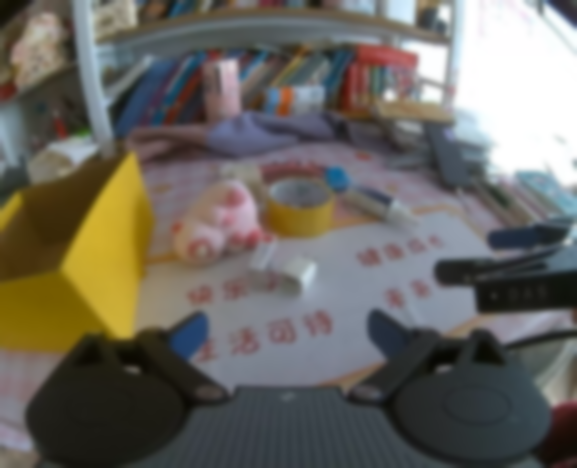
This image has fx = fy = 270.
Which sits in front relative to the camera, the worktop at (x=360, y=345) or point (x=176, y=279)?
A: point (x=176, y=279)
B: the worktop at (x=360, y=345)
B
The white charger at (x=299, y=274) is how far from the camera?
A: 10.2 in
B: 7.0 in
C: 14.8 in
A
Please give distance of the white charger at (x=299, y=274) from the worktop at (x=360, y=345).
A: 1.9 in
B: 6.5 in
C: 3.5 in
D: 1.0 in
C
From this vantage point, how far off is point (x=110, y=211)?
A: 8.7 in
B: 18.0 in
A
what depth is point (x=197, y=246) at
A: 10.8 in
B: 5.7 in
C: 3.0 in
A
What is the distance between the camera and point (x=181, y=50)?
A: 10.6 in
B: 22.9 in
B
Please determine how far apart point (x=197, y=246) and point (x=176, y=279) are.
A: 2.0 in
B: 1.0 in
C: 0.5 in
A
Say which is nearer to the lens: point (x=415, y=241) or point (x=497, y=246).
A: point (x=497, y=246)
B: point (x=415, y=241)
A
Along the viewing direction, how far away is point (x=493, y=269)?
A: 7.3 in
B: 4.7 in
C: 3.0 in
B
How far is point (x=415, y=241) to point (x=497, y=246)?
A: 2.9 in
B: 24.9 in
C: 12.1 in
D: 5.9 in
D
